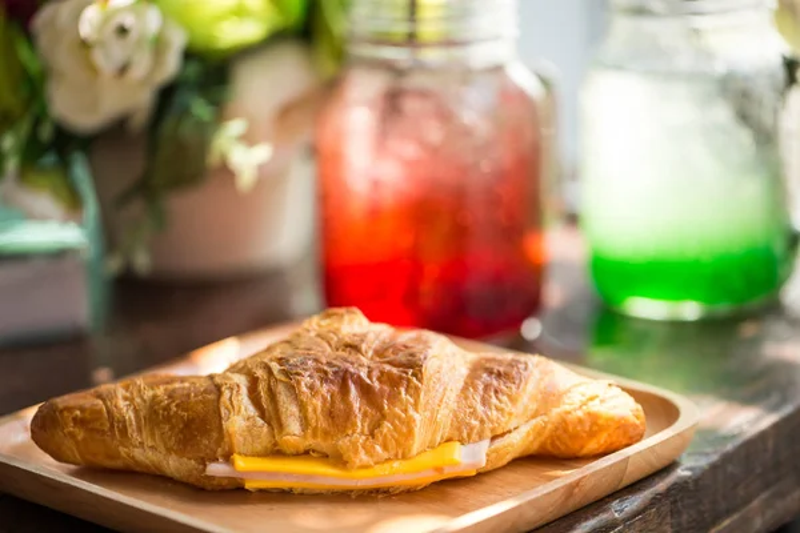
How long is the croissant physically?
around 17 centimetres
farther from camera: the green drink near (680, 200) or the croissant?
the green drink
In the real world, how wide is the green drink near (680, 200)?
around 7 centimetres
